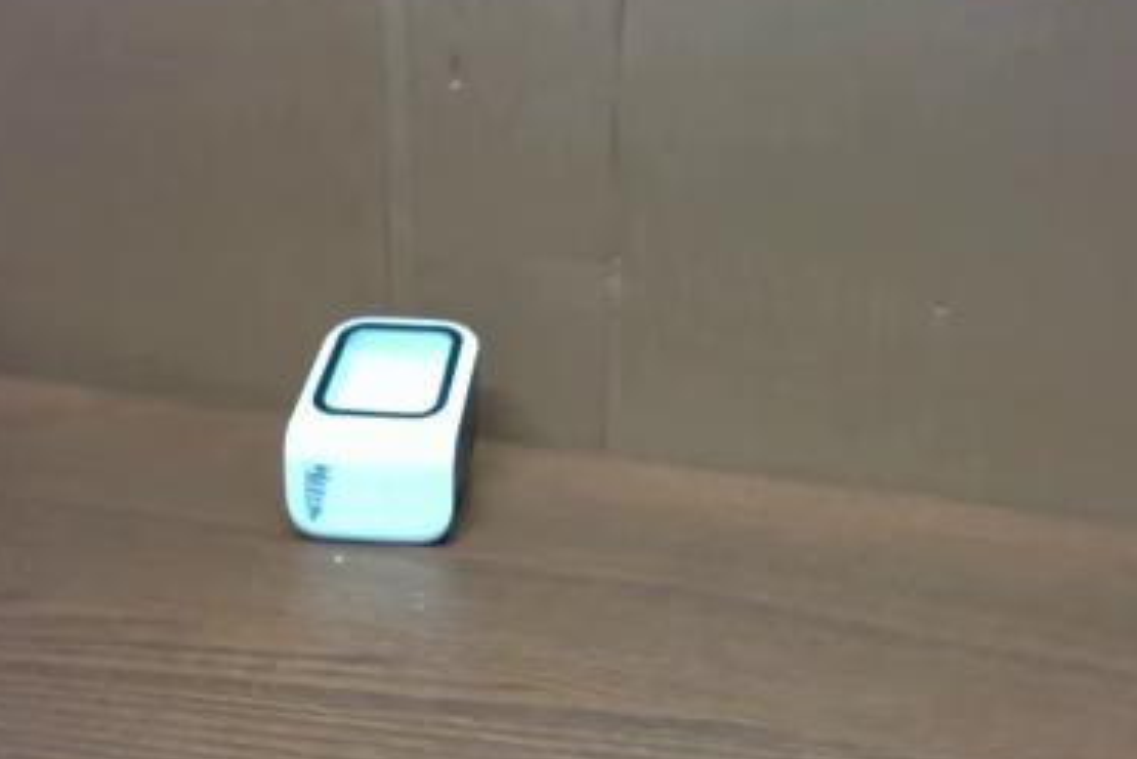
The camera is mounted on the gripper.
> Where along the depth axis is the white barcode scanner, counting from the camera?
528mm
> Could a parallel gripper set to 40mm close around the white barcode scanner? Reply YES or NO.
NO
